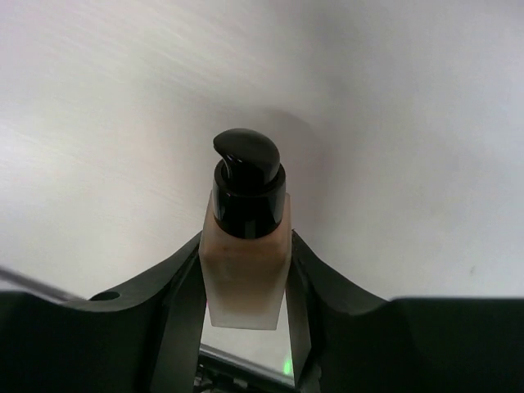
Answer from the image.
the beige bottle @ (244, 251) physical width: 0.03 metres.
